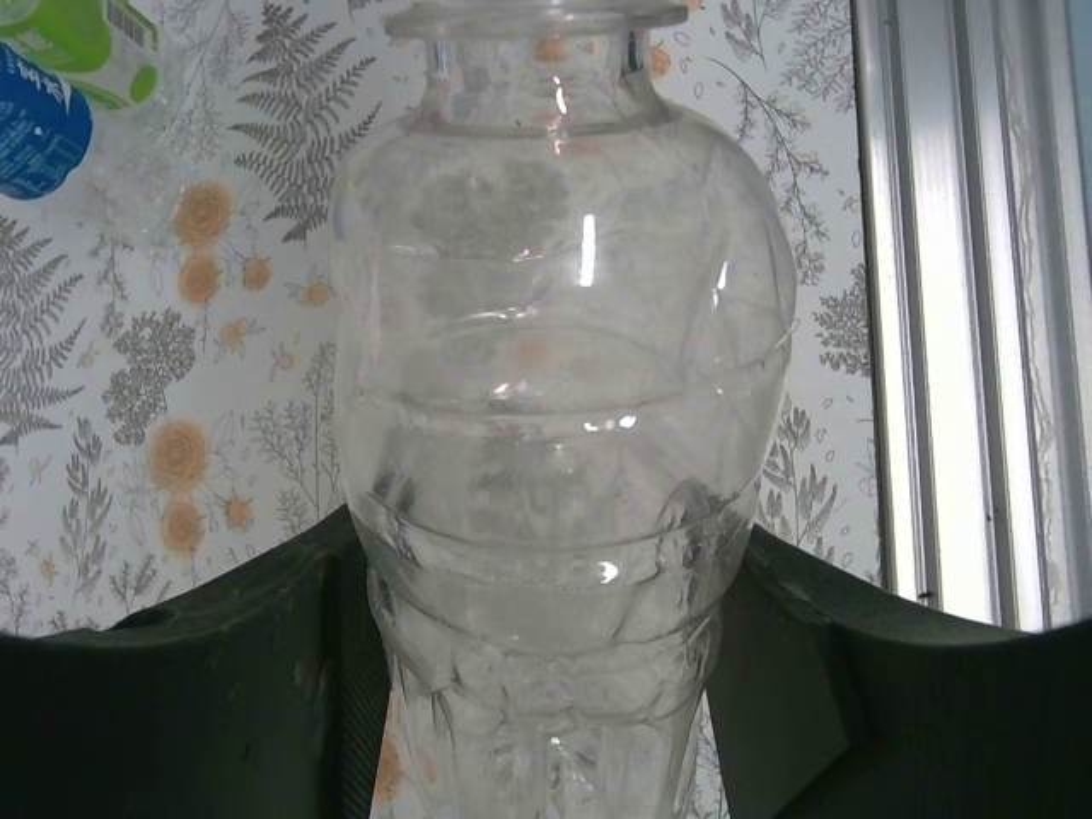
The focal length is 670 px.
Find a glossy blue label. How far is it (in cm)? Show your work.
Position in the image: (43, 111)
Endpoints: (46, 72), (46, 195)
Size in the image = 195 - 72 = 123 px
Real size ≈ 5.8 cm
Distance = focal length × real size / size in the image = 670 × 5.8 / 123 = 31.6 cm
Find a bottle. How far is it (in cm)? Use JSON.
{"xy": [74, 157], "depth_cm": 33.5}
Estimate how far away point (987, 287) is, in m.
0.305
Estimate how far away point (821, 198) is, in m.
0.325
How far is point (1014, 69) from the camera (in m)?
0.311
